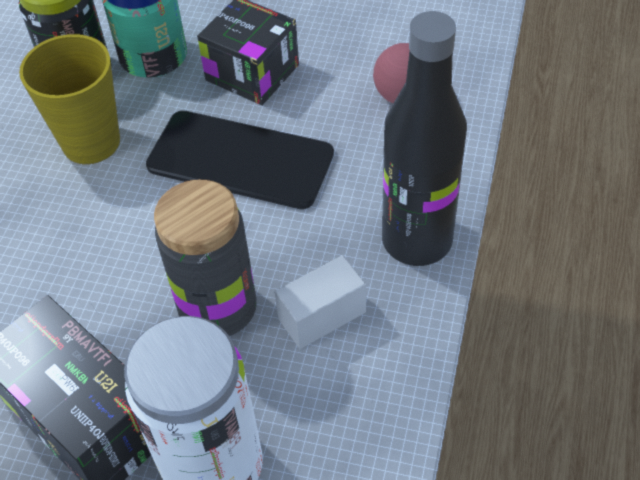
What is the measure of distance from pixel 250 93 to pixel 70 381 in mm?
355

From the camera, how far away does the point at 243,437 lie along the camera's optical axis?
61.6 cm

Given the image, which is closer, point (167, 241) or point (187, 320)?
point (187, 320)

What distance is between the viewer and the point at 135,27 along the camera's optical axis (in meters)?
0.88

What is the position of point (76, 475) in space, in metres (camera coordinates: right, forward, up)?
(-0.175, 0.688, -0.169)

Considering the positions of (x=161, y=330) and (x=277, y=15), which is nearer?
(x=161, y=330)

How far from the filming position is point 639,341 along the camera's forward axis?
5.281 ft

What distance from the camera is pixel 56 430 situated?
25.05 inches

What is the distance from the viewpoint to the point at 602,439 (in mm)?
1509

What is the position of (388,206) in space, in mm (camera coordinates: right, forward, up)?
(54, 752, 26)

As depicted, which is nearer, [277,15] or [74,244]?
[74,244]

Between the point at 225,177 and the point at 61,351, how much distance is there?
0.24 metres

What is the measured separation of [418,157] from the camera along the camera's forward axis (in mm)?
683

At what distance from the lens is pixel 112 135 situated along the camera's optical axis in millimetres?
860

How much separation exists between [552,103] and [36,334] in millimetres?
1466

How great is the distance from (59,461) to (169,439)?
166 millimetres

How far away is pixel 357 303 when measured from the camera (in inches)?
29.45
